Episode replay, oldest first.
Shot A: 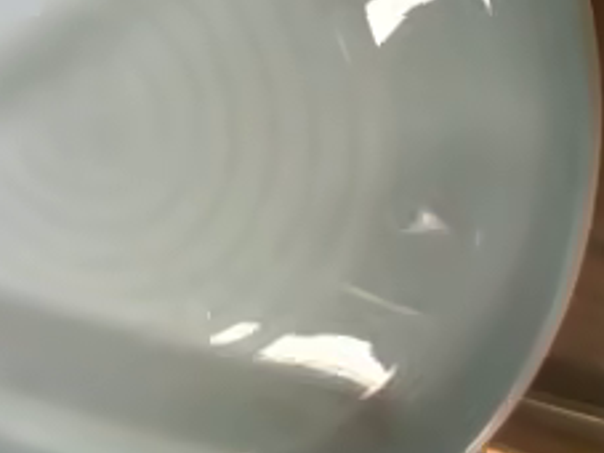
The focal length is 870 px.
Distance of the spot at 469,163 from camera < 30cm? yes
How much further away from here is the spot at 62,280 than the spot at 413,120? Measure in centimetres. 3.1cm
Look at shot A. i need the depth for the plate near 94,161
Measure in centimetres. 17.0cm
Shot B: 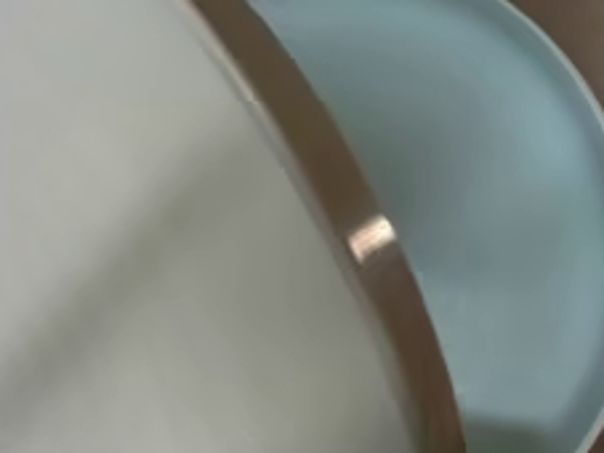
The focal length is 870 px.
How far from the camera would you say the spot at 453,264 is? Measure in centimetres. 25.2cm
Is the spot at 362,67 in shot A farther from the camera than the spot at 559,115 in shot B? no
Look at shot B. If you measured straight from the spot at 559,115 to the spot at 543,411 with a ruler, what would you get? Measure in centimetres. 8.5cm
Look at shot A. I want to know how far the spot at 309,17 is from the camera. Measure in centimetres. 14.9cm
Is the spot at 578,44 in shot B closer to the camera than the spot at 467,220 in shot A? no
